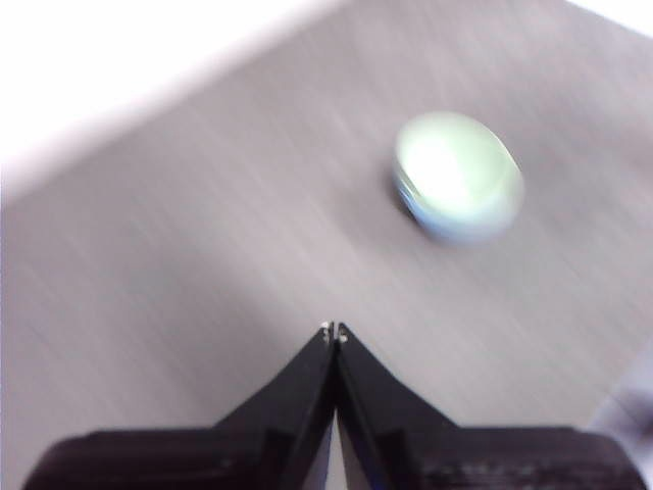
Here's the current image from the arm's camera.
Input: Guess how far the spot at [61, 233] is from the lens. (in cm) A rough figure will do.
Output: 66 cm
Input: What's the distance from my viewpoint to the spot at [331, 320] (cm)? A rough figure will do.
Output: 57 cm
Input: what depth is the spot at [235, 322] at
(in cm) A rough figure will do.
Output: 57 cm
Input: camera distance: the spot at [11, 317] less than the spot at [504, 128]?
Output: yes
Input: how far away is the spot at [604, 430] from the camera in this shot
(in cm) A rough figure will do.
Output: 48 cm
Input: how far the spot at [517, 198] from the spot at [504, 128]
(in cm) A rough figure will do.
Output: 14 cm
